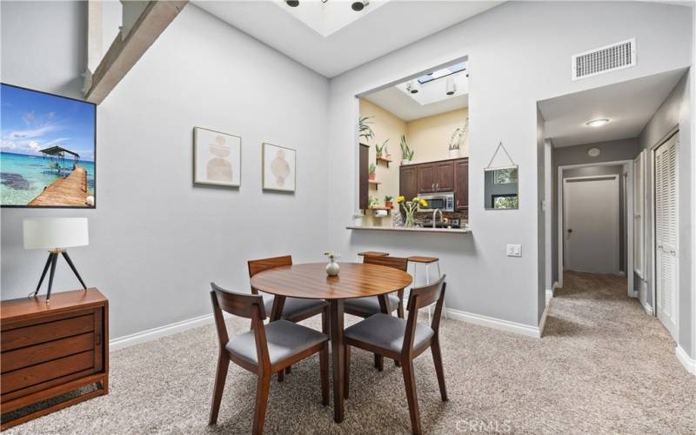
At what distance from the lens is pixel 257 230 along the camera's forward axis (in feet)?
11.7

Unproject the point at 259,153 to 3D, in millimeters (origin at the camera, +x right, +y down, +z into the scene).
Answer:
(-1067, -772, 3594)

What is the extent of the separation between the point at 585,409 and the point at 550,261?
280 cm

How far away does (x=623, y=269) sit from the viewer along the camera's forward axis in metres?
5.83

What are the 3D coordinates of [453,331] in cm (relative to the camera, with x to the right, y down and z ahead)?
(106, 115, 298)

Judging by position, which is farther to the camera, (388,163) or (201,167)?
(388,163)

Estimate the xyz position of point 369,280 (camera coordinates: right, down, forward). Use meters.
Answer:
(0.15, 0.44, 2.05)

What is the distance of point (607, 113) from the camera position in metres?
3.28

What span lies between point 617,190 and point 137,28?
7762 mm

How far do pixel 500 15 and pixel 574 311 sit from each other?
3.47 metres

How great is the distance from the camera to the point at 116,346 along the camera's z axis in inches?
99.3

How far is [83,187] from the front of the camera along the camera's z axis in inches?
93.2

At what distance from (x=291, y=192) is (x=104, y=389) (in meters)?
2.61

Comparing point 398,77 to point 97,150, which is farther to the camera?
point 398,77

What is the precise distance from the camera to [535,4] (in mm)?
2848

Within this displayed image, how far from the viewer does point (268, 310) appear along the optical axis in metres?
2.36

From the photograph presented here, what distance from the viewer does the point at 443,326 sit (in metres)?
3.13

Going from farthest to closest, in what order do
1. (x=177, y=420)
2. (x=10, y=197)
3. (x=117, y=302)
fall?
(x=117, y=302), (x=10, y=197), (x=177, y=420)

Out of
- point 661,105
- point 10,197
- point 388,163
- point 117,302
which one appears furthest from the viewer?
point 388,163

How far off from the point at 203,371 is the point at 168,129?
2.19 metres

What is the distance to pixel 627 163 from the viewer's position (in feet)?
14.5

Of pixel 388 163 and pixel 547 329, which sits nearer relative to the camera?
pixel 547 329

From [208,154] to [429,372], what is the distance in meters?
2.88
